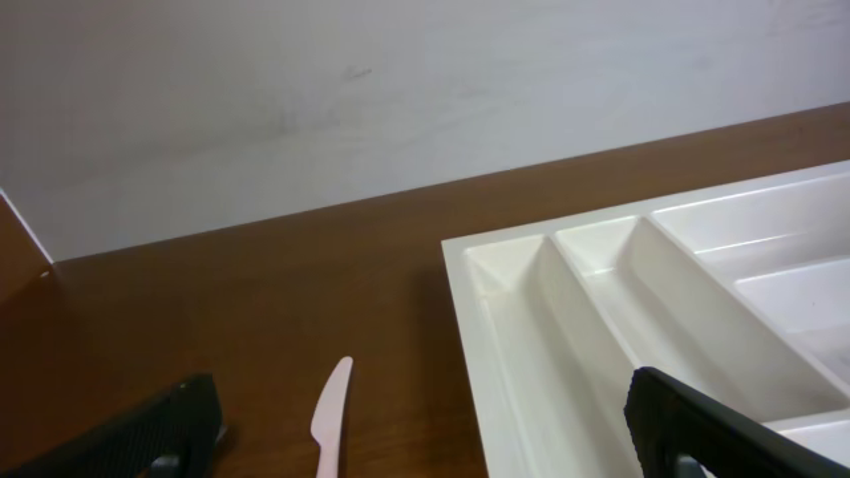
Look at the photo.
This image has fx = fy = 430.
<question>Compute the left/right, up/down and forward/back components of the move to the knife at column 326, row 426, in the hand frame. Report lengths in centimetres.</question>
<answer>6.9 centimeters left, 17.6 centimeters down, 14.0 centimeters forward</answer>
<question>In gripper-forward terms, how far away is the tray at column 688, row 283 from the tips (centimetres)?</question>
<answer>19.6 centimeters</answer>
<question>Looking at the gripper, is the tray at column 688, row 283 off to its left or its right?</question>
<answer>Right</answer>
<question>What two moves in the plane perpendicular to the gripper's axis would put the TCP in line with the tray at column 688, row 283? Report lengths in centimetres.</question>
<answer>19.1 centimeters right, 9.3 centimeters down</answer>
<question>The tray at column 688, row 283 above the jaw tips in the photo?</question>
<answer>Yes</answer>
